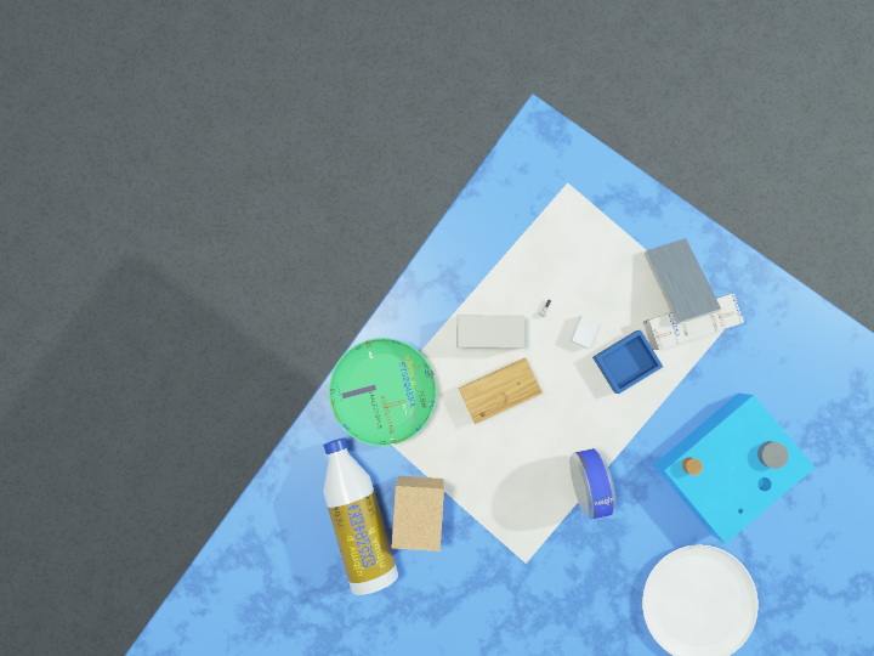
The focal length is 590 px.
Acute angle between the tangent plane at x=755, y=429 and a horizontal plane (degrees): 0
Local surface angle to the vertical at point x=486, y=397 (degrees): 90
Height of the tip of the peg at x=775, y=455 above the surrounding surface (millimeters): 12
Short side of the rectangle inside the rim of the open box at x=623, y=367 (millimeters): 48
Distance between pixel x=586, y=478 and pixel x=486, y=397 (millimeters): 163
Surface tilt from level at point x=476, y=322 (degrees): 0
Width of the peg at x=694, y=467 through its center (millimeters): 21
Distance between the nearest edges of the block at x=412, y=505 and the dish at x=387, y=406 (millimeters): 45
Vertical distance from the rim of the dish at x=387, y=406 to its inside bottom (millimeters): 20
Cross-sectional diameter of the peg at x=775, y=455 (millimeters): 34
